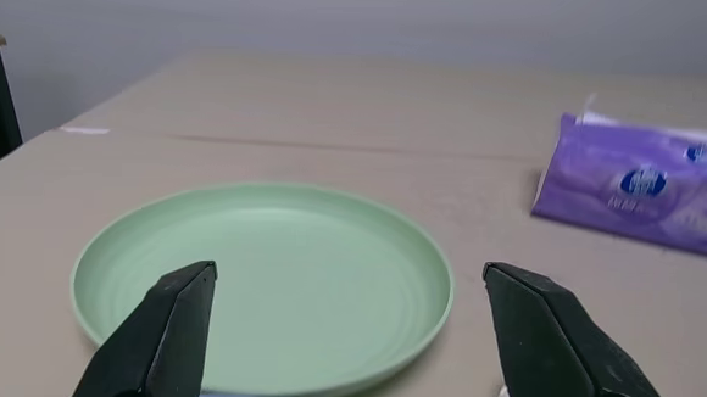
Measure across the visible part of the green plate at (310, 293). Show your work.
True size ≈ 18.0 cm
Opposite edges: (76, 266), (447, 310)
Size in pixels = √((447 - 76)² + (310 - 266)²) = 374 px
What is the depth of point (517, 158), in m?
0.49
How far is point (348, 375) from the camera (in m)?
0.20
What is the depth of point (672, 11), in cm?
104.5
